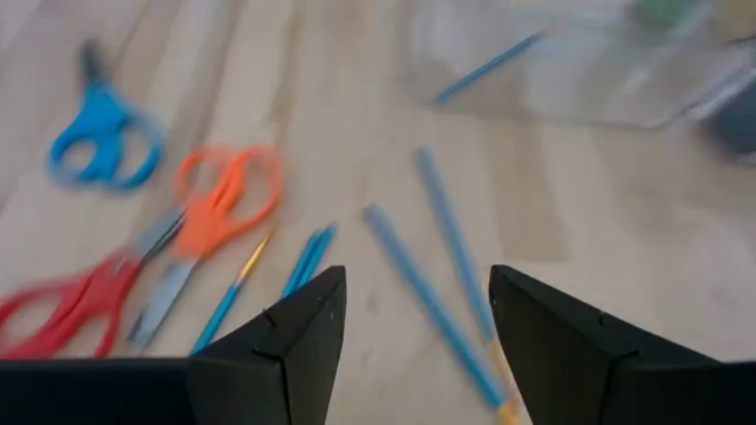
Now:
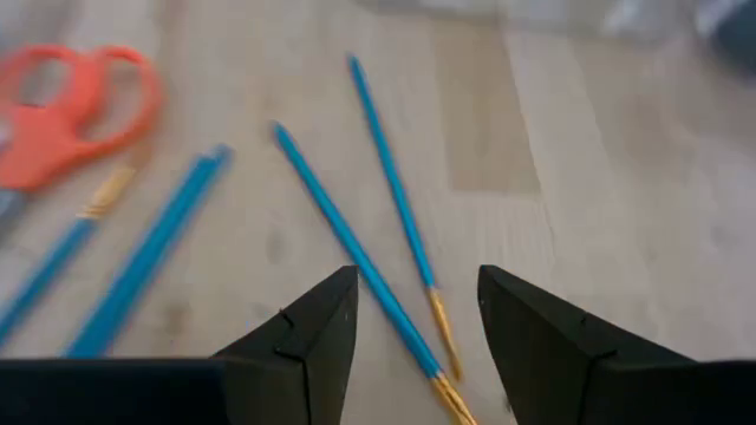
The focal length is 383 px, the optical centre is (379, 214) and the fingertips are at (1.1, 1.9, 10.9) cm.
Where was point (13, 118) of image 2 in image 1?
[185, 204]
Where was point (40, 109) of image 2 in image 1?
[204, 197]
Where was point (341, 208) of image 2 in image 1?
[422, 267]
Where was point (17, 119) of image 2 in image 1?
[187, 205]
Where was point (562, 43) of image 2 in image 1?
[583, 133]
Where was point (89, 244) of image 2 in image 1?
[237, 303]
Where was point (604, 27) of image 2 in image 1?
[616, 118]
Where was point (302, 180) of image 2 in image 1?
[391, 249]
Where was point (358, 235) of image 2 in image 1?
[436, 292]
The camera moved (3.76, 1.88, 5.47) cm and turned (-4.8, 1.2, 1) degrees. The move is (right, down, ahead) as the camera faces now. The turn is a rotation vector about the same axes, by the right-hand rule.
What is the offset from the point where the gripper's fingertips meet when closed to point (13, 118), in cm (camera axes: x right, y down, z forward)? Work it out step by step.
In image 1: (185, 204)
Lens distortion: small
With the camera's turn undone = (185, 204) rotated by (4.8, -1.2, -1) degrees = (173, 175)
Shift in x = 173 - 13 = 160 px
Pixels from centre = 173 - 379 = -206 px
Depth = (focal length * move right - pixels from centre * move ahead) / shift = (383 * 3.76 - (-206) * 5.47) / 160 = (1440.08 - (-1126.82)) / 160 = 2566.9 / 160 = 16.0 cm
Right of the camera ≈ -15.5 cm
Down from the camera ≈ -4.1 cm
Offset = (right, down, depth) - fingertips = (-15.5, -4.1, 16.0) - (1.1, 1.9, 10.9) = (-16.6, -6.0, 5.1) cm
Is that point where the fingertips would close? no
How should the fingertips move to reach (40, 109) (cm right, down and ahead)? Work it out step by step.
In image 1: (204, 197)
Lens distortion: small
With the camera's turn undone = (204, 197) rotated by (4.8, -1.2, -1) degrees = (192, 168)
Shift in x = 192 - 40 = 152 px
Pixels from centre = 192 - 379 = -187 px
Depth = (focal length * move right - pixels from centre * move ahead) / shift = (383 * 3.76 - (-187) * 5.47) / 152 = (1440.08 - (-1022.89)) / 152 = 2462.97 / 152 = 16.2 cm
Right of the camera ≈ -14.6 cm
Down from the camera ≈ -4.5 cm
Offset = (right, down, depth) - fingertips = (-14.6, -4.5, 16.2) - (1.1, 1.9, 10.9) = (-15.7, -6.4, 5.3) cm
Is that point where the fingertips would close? no
